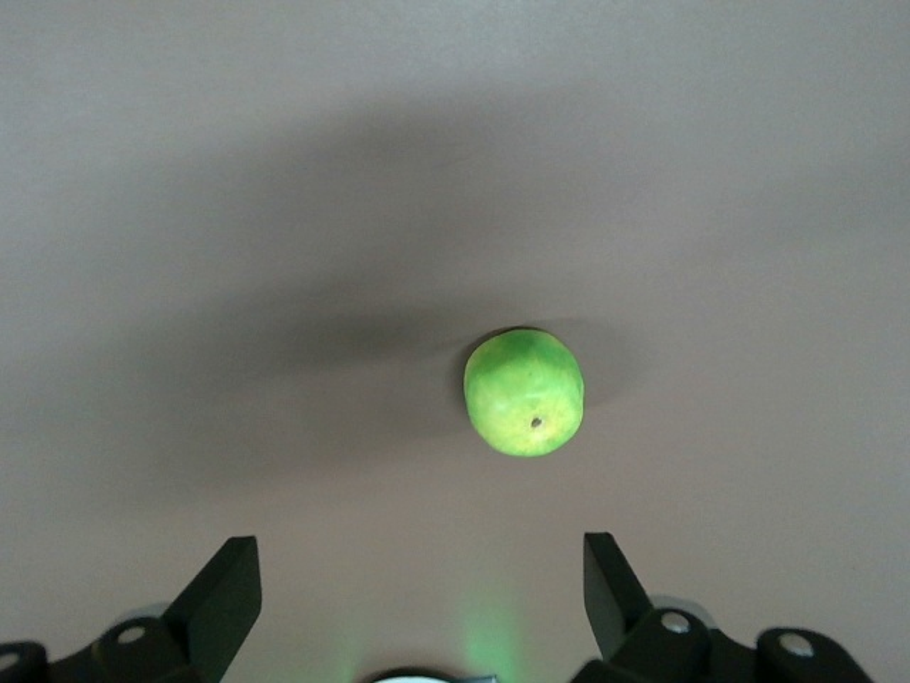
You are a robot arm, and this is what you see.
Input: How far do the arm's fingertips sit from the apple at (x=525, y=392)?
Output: 183 millimetres
